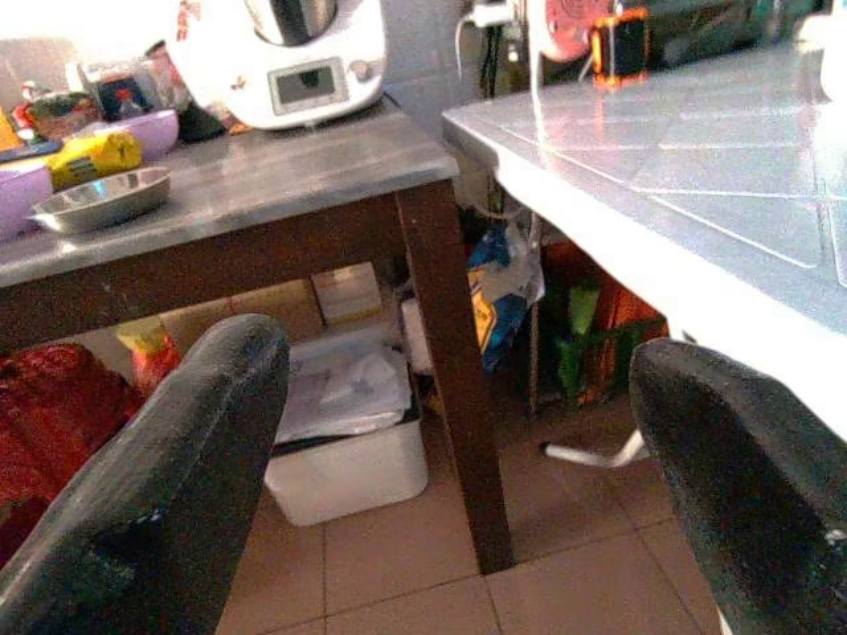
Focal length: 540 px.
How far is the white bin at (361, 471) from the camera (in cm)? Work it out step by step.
Actual size ~ 28.6 cm
Edges: (274, 496), (423, 455)
Apparent size = sqrt((423 - 274)**2 + (496 - 455)**2) = 155 px
Depth = focal length * actual size / apparent size = 540 * 28.6 / 155 = 99.6 cm
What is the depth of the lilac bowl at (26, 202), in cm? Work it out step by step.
Actual size ~ 6.9 cm
Edges: (26, 167), (26, 229)
Apparent size = 229 - 167 = 62 px
Depth = focal length * actual size / apparent size = 540 * 6.9 / 62 = 60.1 cm
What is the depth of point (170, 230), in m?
0.51
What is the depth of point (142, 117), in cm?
93.0
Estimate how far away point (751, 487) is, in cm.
6.8
